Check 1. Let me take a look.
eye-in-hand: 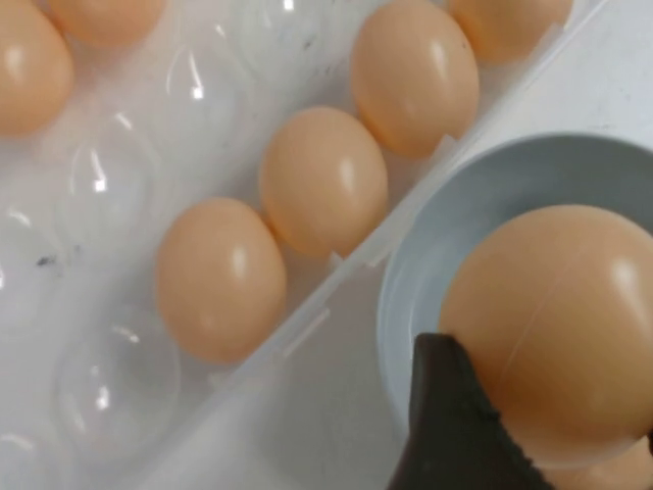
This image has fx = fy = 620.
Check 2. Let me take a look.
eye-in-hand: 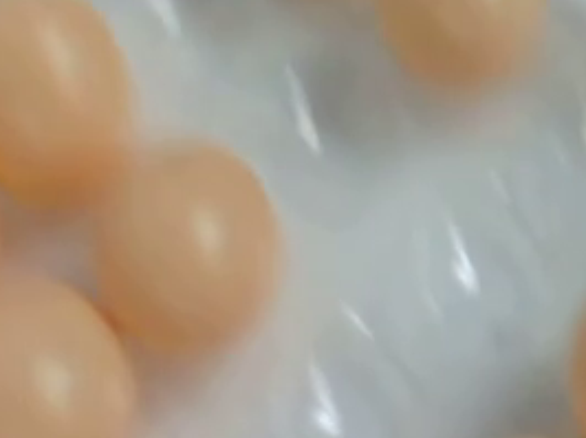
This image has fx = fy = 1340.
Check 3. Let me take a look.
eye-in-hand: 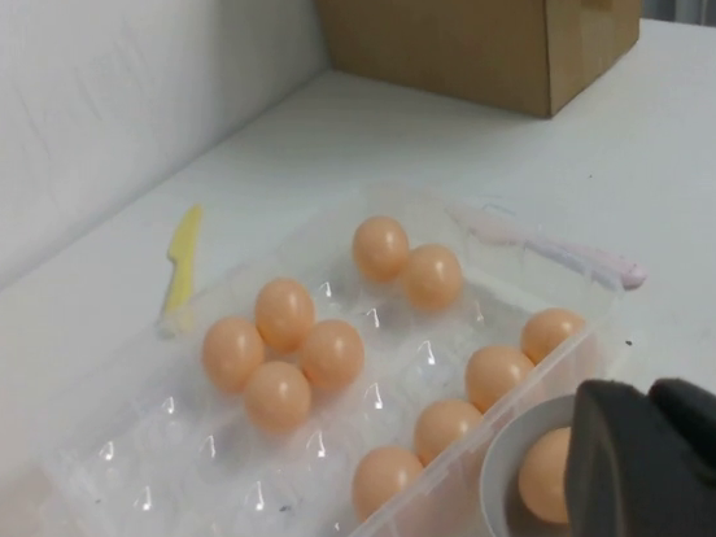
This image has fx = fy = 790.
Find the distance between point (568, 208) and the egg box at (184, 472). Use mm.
Approx. 333 millimetres.
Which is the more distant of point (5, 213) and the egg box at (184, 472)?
Point (5, 213).
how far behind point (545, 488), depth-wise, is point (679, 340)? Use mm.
Approx. 93 millimetres.
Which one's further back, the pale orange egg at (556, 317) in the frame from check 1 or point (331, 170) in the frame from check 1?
Point (331, 170) in the frame from check 1.
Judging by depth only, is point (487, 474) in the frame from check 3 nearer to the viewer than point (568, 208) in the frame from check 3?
Yes.
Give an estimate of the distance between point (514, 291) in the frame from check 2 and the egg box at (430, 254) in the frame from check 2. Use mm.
Approx. 23 millimetres.
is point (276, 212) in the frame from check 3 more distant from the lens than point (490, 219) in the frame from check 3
Yes.
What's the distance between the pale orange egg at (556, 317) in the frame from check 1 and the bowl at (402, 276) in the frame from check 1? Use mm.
Approx. 112 millimetres.
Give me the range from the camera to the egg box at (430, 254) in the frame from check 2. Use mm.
Approx. 326 millimetres.
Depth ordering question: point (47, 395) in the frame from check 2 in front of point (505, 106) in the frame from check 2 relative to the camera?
Yes.
